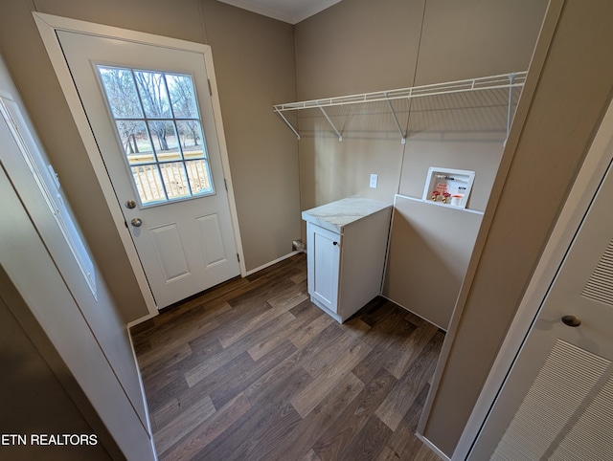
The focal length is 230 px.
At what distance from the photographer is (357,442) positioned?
3.95 feet

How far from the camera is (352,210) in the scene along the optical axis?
5.96 ft

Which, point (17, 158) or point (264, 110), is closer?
point (17, 158)

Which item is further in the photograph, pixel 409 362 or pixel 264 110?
pixel 264 110

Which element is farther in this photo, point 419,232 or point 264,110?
point 264,110

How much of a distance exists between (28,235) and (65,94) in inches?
56.8

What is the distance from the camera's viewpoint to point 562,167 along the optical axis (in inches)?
23.6

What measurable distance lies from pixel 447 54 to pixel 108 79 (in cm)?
213

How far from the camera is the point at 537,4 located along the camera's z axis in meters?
1.07

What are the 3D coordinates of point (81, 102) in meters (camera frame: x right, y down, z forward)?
(-1.40, -0.80, 1.43)

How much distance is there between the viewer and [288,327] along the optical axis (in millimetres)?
1896

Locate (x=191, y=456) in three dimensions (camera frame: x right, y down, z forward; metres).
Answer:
(-0.59, 1.15, 1.17)

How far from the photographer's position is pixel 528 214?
0.67m

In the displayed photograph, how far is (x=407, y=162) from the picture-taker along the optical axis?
5.65 ft

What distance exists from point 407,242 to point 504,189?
4.05 feet

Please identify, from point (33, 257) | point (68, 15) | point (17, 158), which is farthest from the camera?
point (68, 15)

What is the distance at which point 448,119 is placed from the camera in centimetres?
146

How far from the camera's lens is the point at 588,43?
0.52 m

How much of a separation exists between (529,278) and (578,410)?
1.49ft

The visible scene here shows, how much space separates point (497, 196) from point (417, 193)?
3.52ft

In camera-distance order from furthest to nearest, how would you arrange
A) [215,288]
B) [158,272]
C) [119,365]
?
[215,288] → [158,272] → [119,365]

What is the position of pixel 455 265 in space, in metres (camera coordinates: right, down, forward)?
(1.07, 0.25, 1.65)

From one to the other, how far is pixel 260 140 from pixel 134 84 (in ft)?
3.32
